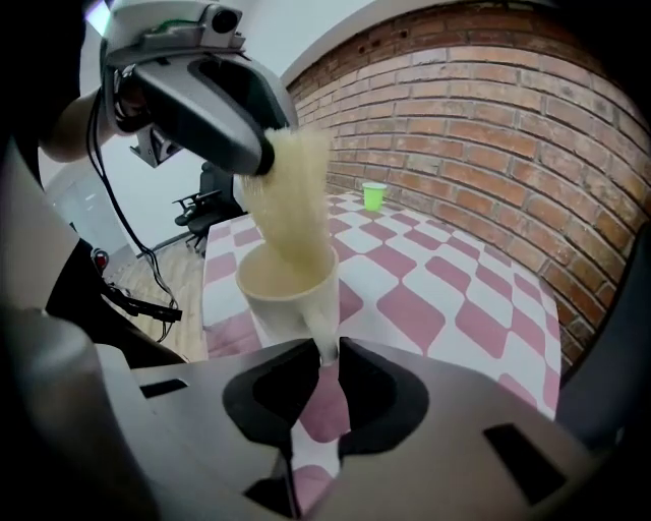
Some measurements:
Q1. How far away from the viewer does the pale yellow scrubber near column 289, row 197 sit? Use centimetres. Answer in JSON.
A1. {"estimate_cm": 7.9}

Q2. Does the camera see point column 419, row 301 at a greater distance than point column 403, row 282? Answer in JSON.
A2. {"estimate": false}

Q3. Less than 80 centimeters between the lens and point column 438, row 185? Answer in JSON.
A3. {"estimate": true}

